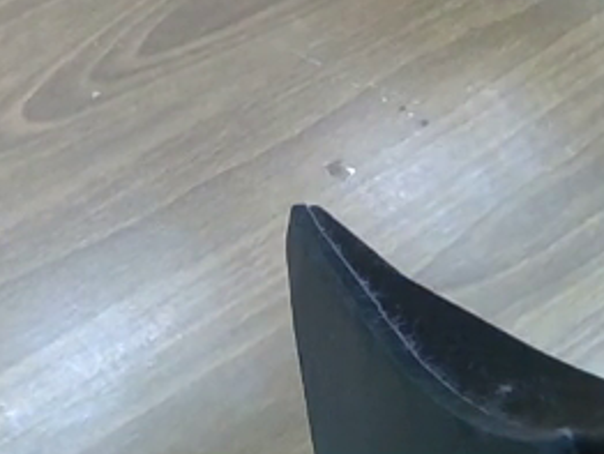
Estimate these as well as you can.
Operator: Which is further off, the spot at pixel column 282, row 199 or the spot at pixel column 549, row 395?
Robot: the spot at pixel column 282, row 199
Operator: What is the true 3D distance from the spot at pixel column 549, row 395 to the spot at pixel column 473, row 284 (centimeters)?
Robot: about 31.0 centimeters
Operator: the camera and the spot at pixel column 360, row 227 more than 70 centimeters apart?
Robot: no
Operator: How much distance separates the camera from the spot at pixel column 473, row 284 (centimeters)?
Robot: about 38.4 centimeters
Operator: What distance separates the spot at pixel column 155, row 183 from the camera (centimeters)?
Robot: about 37.6 centimeters
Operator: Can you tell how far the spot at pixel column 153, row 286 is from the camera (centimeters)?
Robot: about 36.9 centimeters
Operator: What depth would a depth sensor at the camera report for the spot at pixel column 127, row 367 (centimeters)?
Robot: about 36.2 centimeters
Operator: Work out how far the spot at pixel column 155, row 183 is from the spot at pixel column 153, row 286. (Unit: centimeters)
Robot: about 4.3 centimeters
